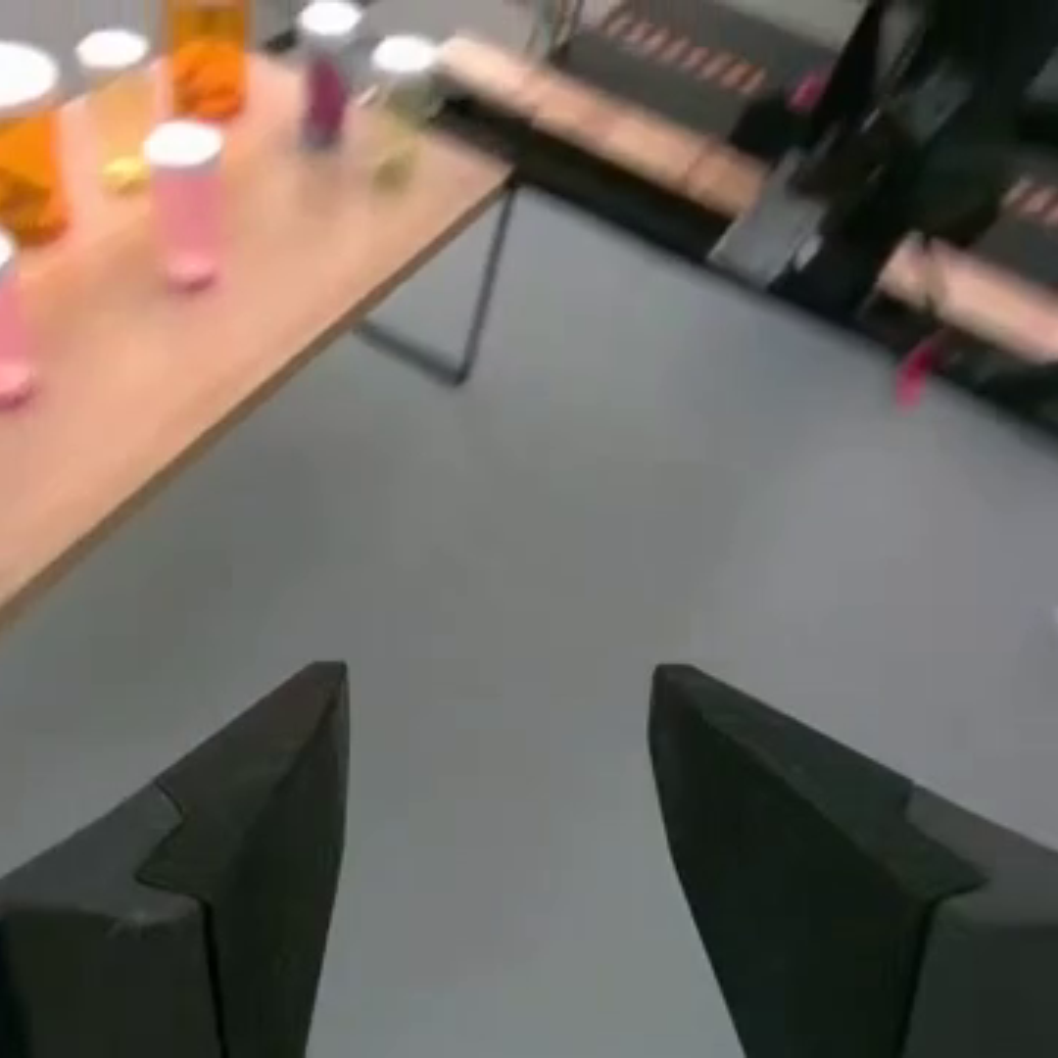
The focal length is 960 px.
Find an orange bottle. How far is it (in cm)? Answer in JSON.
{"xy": [204, 54], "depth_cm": 45.1}
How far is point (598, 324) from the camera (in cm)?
64.8
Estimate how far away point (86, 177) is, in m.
0.434
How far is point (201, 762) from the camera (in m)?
0.079
